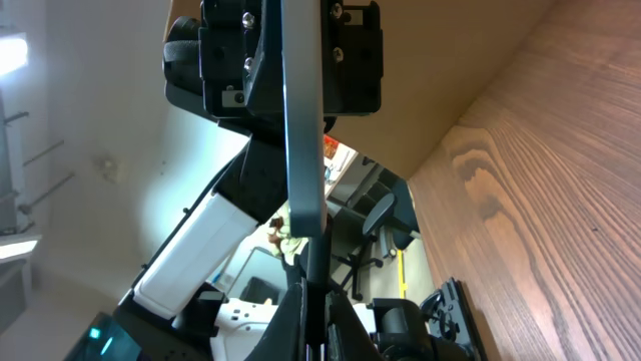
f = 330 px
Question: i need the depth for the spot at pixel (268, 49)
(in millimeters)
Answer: Close to 120 mm.

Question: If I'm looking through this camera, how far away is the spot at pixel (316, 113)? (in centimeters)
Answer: About 6.0 cm.

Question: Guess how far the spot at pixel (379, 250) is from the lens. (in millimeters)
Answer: The spot at pixel (379, 250) sits about 2432 mm away.

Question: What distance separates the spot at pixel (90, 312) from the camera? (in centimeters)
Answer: Its depth is about 330.1 cm.

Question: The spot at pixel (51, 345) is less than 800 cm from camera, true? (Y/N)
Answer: Y.

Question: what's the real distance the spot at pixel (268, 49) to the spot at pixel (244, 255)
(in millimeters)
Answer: Approximately 2989 mm.

